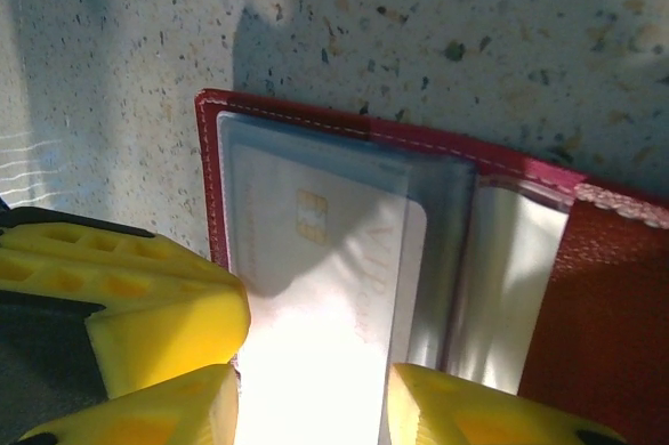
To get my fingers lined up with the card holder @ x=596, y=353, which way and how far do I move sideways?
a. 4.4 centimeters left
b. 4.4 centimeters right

b

